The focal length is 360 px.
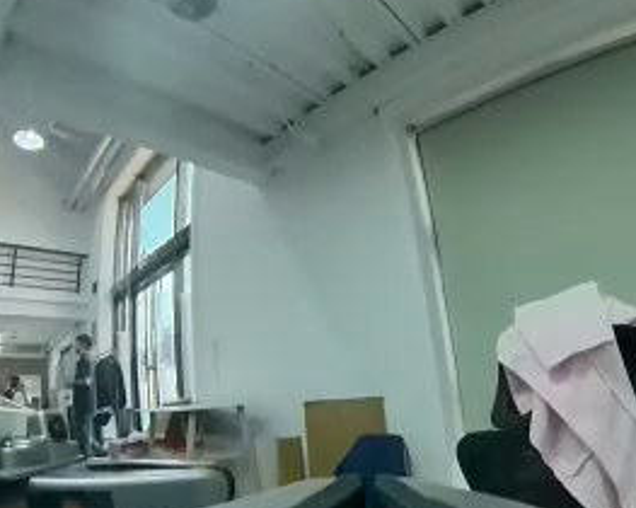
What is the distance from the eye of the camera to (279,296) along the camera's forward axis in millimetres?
2536

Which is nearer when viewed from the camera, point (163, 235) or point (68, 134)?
point (163, 235)

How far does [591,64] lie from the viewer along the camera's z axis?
1.52m

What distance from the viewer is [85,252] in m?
6.58

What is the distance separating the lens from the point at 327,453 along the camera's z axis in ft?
6.50

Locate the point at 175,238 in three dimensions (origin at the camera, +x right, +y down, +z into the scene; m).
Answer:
(-1.727, -0.205, 4.379)

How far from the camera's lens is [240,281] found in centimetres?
289.1

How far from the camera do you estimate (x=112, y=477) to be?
160mm

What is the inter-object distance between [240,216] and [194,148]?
73.6 centimetres

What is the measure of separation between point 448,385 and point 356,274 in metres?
0.81

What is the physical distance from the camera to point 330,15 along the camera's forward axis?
1.78 m

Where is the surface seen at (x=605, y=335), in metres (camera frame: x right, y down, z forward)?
(0.427, 0.114, 0.436)

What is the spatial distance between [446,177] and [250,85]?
1357 mm

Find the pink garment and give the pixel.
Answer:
(584, 397)

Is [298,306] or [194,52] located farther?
[298,306]

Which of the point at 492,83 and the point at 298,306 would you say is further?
the point at 298,306

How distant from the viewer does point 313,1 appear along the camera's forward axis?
1702 mm

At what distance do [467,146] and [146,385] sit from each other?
15.571ft
